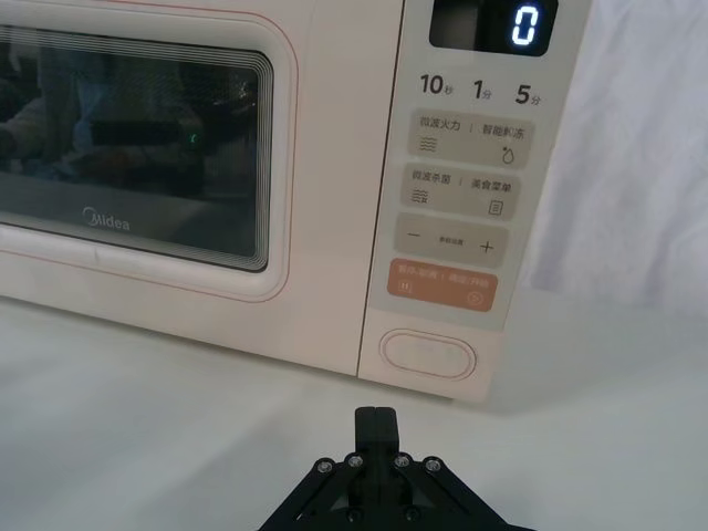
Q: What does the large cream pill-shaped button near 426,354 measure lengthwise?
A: Around 5.7 centimetres, longest side.
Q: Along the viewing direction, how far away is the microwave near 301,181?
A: Roughly 24.1 centimetres.
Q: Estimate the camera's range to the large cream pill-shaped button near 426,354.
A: About 26.3 centimetres.
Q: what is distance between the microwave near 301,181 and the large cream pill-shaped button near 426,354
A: Roughly 12.5 centimetres.
